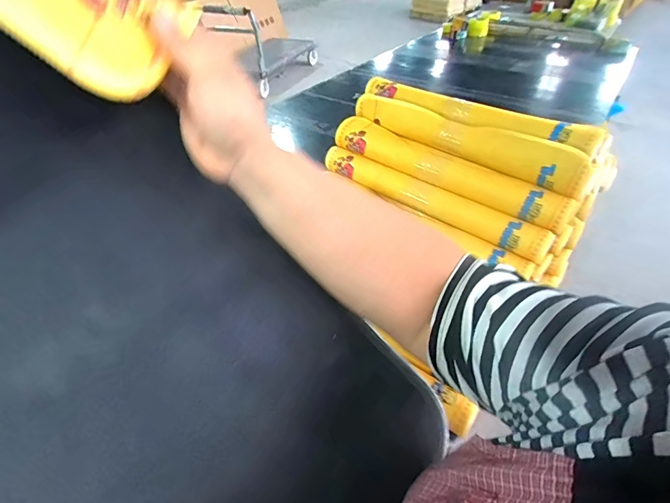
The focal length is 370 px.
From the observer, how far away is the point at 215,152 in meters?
0.287

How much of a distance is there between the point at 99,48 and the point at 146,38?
0.038 m

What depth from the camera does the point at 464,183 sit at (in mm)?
721

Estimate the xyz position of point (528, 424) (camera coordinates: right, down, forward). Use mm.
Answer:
(141, 127, 268)

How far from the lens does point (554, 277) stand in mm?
762

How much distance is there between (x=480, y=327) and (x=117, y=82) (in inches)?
12.06

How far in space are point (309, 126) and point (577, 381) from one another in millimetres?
1495

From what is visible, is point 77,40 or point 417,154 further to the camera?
point 417,154

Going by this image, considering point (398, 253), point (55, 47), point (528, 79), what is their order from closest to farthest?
point (55, 47) → point (398, 253) → point (528, 79)

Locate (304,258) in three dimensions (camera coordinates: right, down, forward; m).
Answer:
(-0.028, 0.006, 0.334)

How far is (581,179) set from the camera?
61.7cm

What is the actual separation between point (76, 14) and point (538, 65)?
2.146 metres

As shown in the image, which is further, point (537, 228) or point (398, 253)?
point (537, 228)

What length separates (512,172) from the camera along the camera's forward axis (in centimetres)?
70.1

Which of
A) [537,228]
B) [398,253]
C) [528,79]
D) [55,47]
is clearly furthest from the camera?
[528,79]

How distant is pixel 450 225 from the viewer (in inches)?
29.26

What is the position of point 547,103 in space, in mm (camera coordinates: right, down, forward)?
(987, -688, 1696)

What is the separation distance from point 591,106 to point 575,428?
198.8 cm

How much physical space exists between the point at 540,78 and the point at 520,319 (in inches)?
84.15

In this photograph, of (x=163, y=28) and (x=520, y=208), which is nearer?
(x=163, y=28)

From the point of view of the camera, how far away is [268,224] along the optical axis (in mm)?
325

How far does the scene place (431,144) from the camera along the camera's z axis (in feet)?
2.629

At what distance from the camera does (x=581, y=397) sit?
229mm
